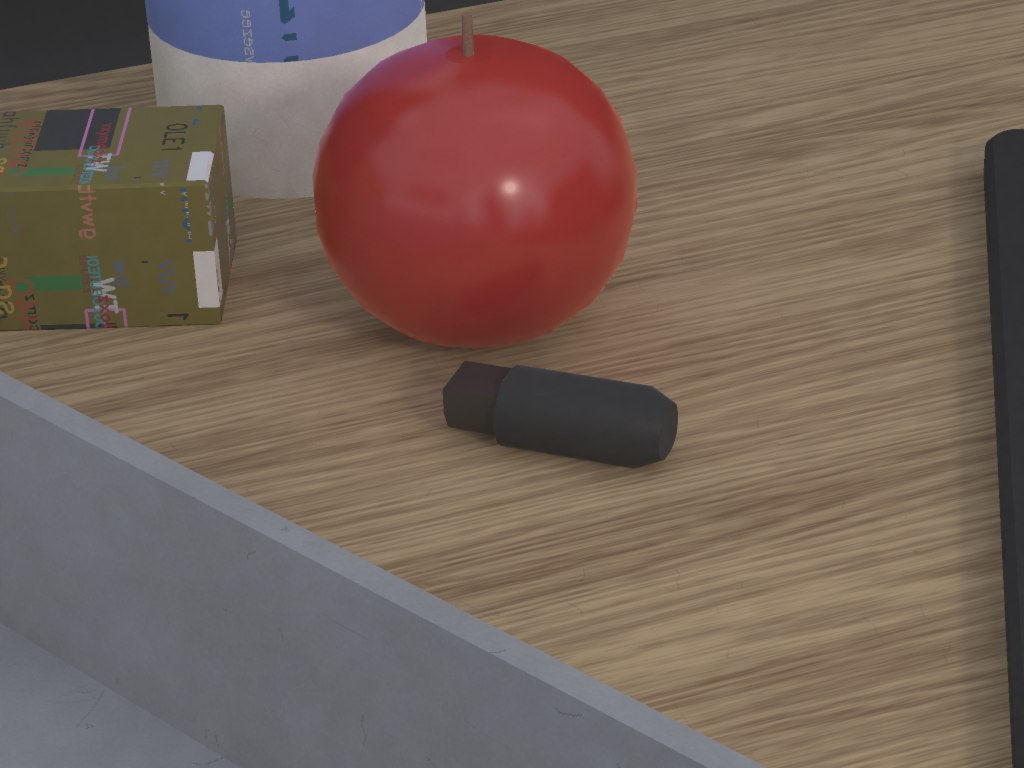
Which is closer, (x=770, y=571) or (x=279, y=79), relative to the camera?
(x=770, y=571)

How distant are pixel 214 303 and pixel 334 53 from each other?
0.085 metres

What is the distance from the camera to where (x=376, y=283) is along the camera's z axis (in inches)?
25.86

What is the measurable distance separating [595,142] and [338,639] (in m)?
0.190

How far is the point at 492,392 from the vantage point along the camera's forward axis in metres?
0.640

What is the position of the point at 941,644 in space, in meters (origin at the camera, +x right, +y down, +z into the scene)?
(0.088, 0.053, 0.574)

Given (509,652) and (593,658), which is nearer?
(509,652)

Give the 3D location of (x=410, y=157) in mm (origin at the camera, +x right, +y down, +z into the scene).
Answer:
(-23, -52, 643)

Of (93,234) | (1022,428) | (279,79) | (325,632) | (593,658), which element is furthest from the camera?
(279,79)

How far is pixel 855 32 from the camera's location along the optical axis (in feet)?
2.755

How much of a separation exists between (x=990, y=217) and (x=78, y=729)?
0.925ft

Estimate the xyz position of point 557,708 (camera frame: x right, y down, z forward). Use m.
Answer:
(0.007, 0.053, 0.464)

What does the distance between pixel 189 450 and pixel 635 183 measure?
12.4 cm

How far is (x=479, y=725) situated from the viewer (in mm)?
481

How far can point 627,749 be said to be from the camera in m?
0.455

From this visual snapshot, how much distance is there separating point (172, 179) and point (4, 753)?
0.180 m

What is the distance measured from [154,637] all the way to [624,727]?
5.02 inches

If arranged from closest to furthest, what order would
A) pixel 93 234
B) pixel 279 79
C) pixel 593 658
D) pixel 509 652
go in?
pixel 509 652 → pixel 593 658 → pixel 93 234 → pixel 279 79

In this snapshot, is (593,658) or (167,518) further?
(593,658)

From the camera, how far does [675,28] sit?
33.35 inches

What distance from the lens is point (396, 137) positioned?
0.646 m

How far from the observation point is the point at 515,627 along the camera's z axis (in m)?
0.585

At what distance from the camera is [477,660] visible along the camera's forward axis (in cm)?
47.4
